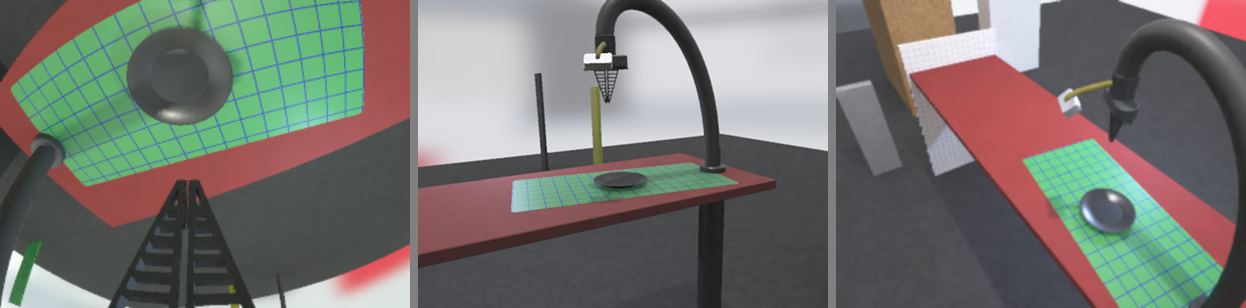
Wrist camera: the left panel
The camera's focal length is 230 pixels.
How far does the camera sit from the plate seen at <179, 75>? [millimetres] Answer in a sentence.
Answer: The plate seen at <179, 75> sits 346 mm from the camera.
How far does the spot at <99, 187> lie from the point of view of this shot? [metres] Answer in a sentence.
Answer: From the viewpoint of this photo, the spot at <99, 187> is 0.53 m away.
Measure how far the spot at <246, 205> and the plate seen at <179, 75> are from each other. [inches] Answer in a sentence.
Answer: Going straight from the spot at <246, 205> to the plate seen at <179, 75> covers 62 in.
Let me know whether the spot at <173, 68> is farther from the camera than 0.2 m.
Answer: Yes
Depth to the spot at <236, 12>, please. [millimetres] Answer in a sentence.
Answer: The spot at <236, 12> appears at a camera distance of 285 mm.
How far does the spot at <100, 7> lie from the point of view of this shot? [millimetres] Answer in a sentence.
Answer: In this image, the depth of the spot at <100, 7> is roughly 270 mm.
